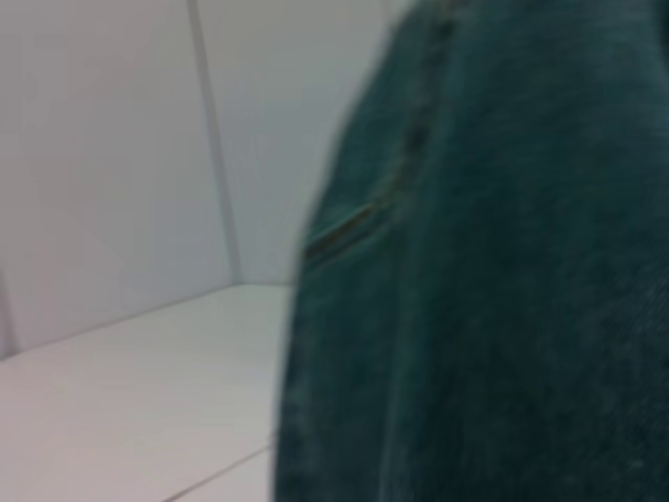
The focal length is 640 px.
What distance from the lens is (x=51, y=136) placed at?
0.866 m

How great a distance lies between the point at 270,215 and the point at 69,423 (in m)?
0.516

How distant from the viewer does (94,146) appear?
2.984 ft

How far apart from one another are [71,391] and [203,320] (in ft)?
0.789

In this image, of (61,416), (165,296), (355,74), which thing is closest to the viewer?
(61,416)

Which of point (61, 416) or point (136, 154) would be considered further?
point (136, 154)

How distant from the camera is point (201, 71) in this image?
3.346 feet

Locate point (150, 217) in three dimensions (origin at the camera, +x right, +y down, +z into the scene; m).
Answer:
(-0.271, -0.057, 0.976)

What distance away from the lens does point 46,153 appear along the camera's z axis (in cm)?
86.3

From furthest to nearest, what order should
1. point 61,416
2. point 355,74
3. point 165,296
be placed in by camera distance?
point 165,296, point 355,74, point 61,416

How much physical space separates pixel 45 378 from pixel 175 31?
550mm

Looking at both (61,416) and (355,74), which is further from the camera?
(355,74)

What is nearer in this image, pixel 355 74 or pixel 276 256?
pixel 355 74

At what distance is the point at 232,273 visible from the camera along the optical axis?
108.6cm

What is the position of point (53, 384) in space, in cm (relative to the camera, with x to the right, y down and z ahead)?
(-30.4, 14.4, 71.4)

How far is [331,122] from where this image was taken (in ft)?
2.957

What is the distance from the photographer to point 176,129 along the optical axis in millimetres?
997

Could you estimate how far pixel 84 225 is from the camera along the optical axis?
0.903m

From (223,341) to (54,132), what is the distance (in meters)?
0.378

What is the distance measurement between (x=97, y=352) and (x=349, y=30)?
0.529 meters

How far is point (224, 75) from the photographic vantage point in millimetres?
1001

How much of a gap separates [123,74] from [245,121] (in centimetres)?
18.8

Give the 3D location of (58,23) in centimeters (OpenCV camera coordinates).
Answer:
(-36.2, -31.1, 86.5)
